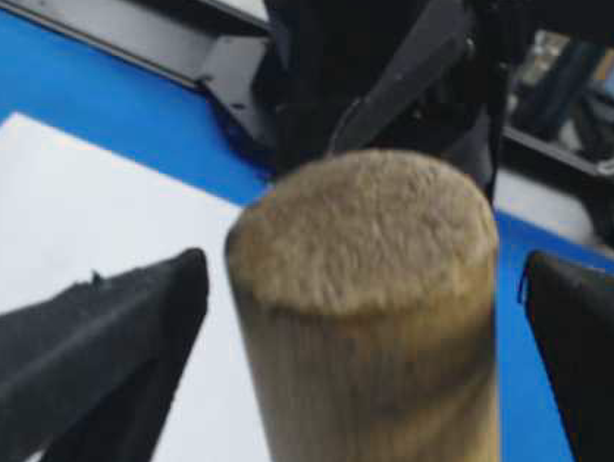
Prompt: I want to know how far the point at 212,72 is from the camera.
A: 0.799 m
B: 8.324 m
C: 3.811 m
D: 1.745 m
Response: A

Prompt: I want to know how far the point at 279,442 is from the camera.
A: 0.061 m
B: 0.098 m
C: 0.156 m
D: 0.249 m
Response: C

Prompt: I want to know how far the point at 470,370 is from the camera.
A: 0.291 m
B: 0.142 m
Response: B

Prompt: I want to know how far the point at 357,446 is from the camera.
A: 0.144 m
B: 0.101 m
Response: A

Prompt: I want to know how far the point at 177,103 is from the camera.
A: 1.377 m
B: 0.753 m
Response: B

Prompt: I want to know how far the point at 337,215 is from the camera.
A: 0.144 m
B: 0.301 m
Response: A

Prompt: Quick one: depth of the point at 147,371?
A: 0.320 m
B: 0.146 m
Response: B

